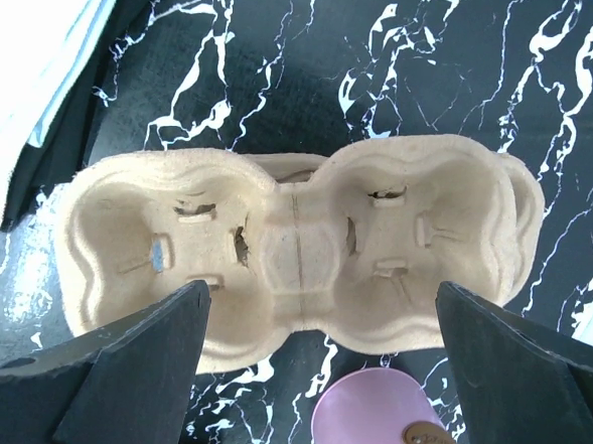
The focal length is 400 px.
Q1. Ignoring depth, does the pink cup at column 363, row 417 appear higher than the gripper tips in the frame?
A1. No.

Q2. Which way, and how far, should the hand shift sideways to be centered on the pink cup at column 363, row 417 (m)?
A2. For the fingers to line up with the pink cup at column 363, row 417, the hand should shift 0.029 m right.

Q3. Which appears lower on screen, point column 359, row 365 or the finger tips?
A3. In the shot, point column 359, row 365 appears lower than the finger tips.

